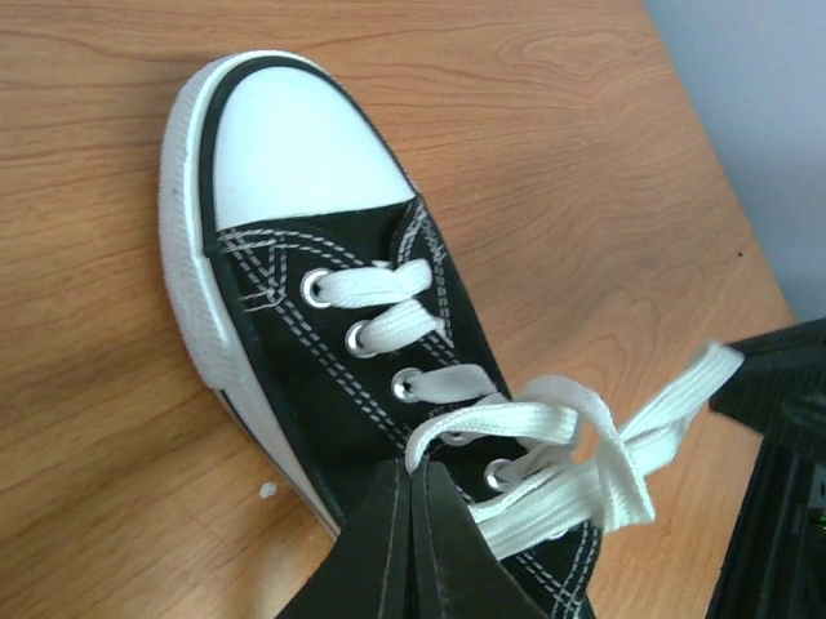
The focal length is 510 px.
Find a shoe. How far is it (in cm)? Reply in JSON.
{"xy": [328, 321], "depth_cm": 12.4}
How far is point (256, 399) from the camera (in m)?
0.122
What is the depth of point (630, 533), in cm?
23.8
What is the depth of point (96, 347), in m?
0.124
